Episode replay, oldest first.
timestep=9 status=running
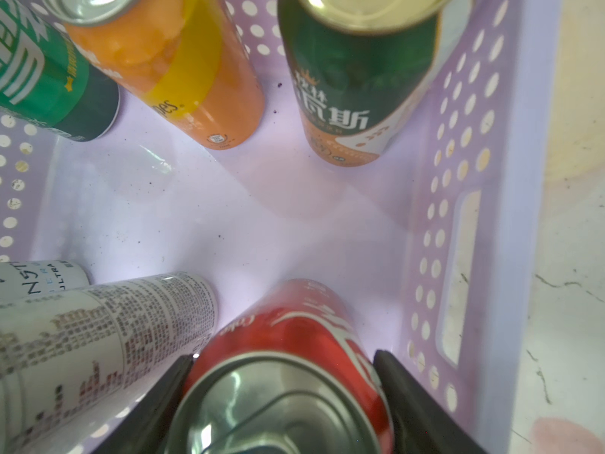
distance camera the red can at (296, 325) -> The red can at (296, 325) sits about 0.077 meters away.
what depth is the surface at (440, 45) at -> The camera is 0.080 meters from the surface at (440, 45).
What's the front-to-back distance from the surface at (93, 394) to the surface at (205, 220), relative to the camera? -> 0.108 meters.
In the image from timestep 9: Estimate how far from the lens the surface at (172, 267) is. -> Estimated at 0.194 meters.
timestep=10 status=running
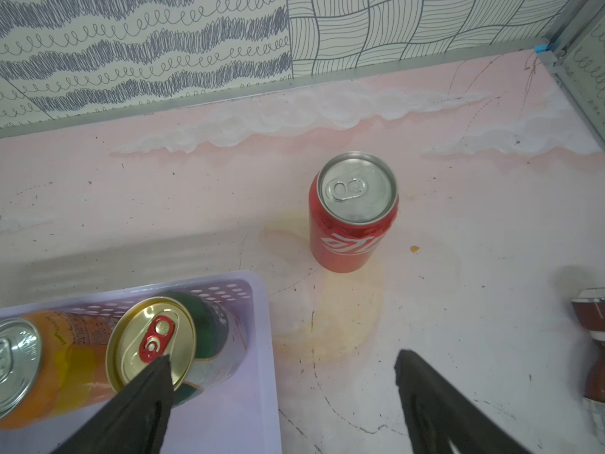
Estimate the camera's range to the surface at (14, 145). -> Depth: 0.359 meters.
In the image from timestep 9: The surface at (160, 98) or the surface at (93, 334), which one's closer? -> The surface at (93, 334), it seems.
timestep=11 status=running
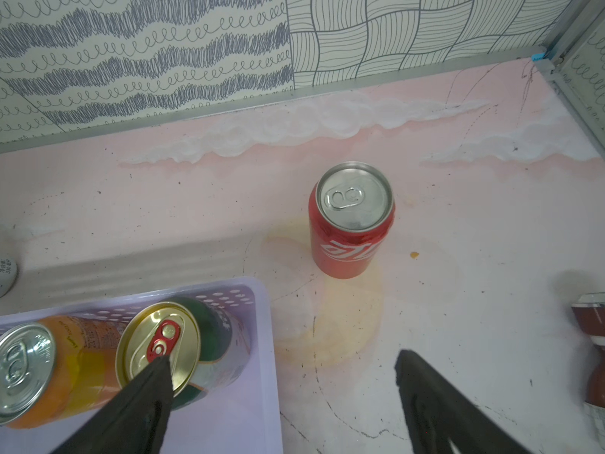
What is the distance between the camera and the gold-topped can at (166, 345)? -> Depth: 0.152 meters.
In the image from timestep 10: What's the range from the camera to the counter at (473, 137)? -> Estimated at 0.328 meters.
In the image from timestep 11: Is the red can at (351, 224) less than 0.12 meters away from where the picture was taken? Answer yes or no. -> No
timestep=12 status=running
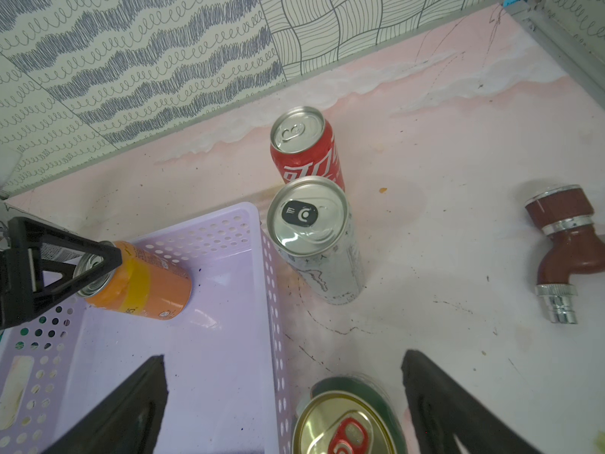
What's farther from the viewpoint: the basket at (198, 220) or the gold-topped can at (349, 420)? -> The basket is deeper.
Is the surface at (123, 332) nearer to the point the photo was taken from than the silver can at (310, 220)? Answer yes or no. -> No
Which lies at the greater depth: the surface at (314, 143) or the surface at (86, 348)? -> It's the surface at (86, 348).
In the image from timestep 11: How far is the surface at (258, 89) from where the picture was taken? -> The depth is 0.403 meters.
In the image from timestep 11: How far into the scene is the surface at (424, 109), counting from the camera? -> Estimated at 0.360 meters.
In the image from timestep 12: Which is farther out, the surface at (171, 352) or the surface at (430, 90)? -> The more distant is the surface at (430, 90).
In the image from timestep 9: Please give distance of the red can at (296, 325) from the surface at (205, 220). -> 0.141 meters
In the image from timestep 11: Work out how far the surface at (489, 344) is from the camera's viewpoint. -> Maybe 0.250 meters.
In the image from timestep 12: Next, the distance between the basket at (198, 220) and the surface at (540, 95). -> ~0.417 meters
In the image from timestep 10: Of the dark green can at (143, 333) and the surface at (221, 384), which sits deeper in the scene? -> The farther one is the surface at (221, 384).
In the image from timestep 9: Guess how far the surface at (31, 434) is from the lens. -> I'd estimate 0.065 meters.
